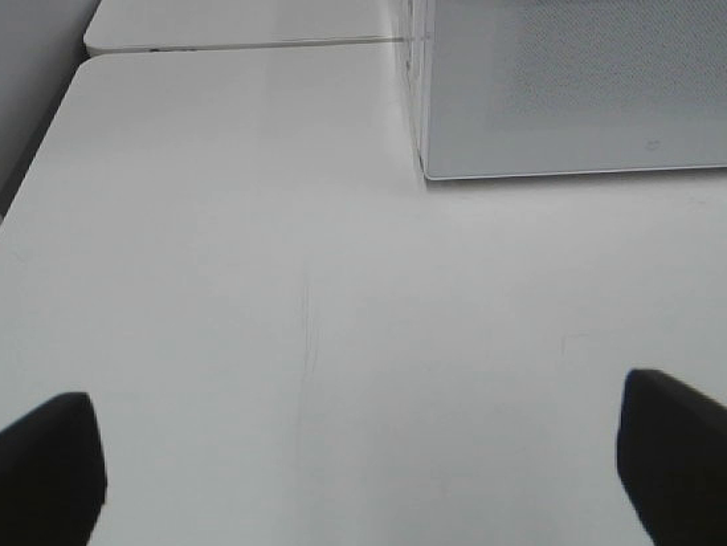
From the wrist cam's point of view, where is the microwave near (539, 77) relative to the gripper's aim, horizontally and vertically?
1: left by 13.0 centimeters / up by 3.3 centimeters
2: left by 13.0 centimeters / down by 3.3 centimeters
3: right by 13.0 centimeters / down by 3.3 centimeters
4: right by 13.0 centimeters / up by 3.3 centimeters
4: right by 13.0 centimeters / up by 3.3 centimeters
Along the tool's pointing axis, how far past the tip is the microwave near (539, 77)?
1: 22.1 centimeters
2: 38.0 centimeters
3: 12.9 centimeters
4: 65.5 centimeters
2: 38.0 centimeters
